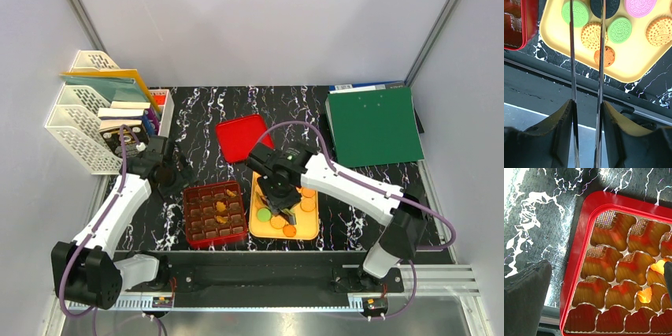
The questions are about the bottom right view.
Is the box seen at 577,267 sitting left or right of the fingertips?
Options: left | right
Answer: left
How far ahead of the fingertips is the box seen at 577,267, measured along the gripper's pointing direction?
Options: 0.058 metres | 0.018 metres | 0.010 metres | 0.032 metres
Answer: 0.032 metres
